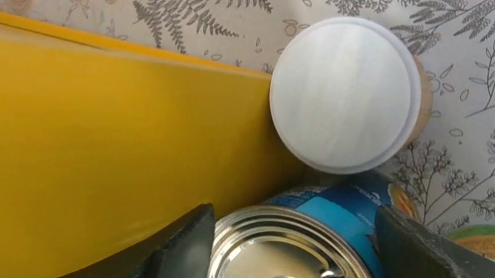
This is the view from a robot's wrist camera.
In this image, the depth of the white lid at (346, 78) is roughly 16.2 centimeters.
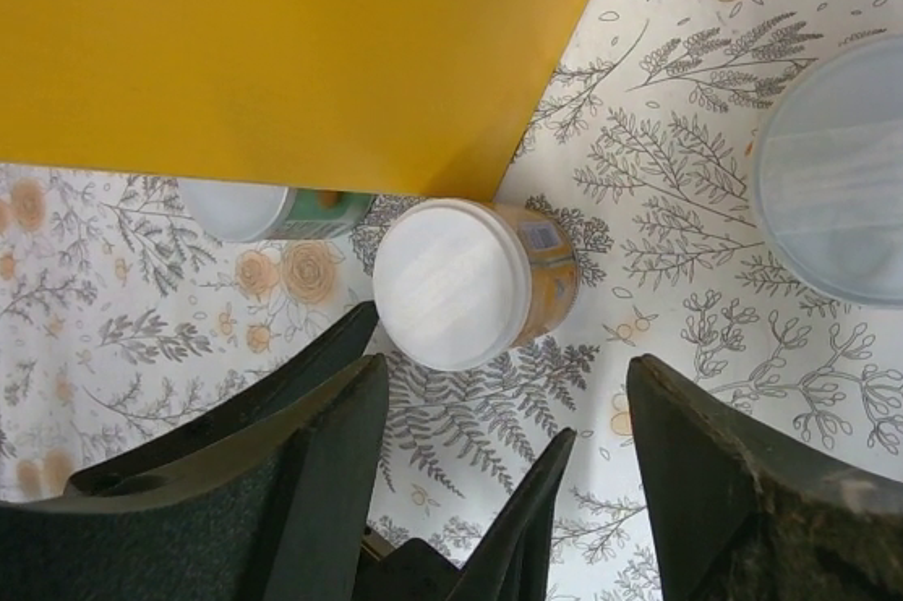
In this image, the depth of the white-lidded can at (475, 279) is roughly 23.4 centimeters.
